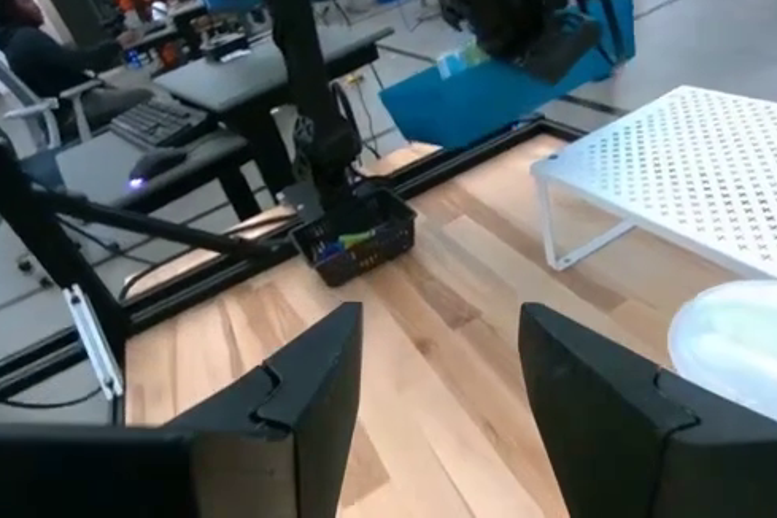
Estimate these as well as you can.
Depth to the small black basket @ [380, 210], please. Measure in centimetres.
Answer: It's roughly 76.2 centimetres from the lens.
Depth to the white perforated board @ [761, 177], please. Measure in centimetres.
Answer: It's roughly 41.6 centimetres from the lens.
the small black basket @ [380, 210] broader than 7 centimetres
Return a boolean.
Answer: true
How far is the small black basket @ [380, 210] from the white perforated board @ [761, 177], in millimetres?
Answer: Best guess: 470 millimetres.
